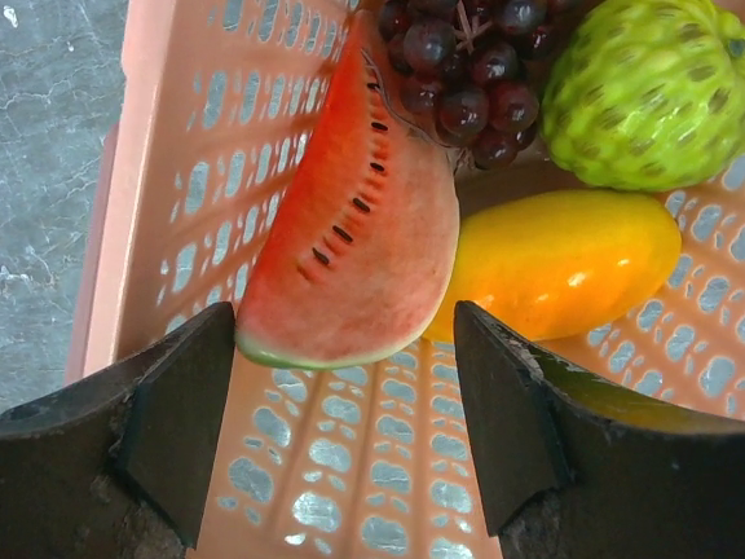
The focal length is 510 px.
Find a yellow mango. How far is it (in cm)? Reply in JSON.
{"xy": [558, 262], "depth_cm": 19.4}
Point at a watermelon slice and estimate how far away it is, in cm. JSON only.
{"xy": [351, 273], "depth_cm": 16.3}
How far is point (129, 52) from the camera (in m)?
0.100
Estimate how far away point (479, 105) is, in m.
0.174
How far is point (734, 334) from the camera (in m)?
0.163
